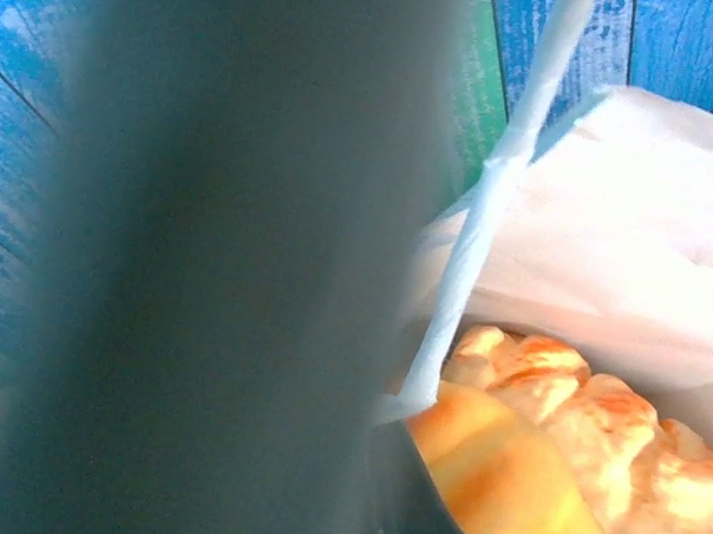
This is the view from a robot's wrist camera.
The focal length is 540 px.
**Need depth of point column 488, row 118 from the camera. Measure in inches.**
I'd estimate 15.7 in.

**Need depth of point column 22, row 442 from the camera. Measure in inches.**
I'd estimate 17.3 in.

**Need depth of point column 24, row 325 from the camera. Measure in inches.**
I'd estimate 18.3 in.

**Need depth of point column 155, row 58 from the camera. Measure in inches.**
I'd estimate 12.3 in.

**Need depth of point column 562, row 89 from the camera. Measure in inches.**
I'd estimate 15.5 in.

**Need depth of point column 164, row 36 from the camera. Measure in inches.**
I'd estimate 12.0 in.

